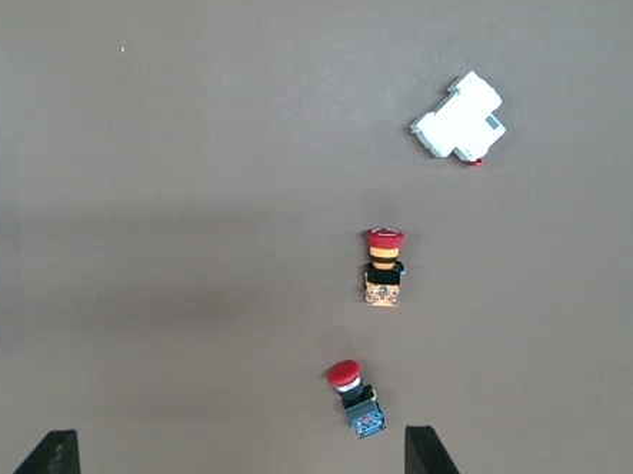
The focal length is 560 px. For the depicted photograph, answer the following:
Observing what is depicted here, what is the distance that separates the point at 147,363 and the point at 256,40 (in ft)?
1.21

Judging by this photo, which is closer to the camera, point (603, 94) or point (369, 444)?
point (603, 94)

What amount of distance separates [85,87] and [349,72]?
274 millimetres

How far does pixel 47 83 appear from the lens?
21.87 inches

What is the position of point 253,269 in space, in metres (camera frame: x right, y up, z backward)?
(-0.069, -0.035, -0.595)

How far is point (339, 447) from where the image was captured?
24.93 inches

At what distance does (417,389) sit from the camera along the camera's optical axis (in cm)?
62.4

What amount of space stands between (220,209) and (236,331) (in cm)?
13.7

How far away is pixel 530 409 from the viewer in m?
0.63

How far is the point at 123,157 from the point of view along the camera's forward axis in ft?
1.87

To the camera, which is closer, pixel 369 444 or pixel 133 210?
pixel 133 210

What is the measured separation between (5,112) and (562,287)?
0.62 metres

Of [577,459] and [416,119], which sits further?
[577,459]

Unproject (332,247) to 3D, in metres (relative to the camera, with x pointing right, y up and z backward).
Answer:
(0.016, -0.011, -0.594)

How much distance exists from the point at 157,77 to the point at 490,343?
1.491 ft

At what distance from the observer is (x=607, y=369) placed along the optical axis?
0.62 m

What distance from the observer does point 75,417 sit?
2.028 feet

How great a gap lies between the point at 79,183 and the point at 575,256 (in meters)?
0.53

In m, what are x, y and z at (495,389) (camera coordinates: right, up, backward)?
(0.197, -0.169, -0.626)

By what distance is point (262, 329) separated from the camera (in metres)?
0.61

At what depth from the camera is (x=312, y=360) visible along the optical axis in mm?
615
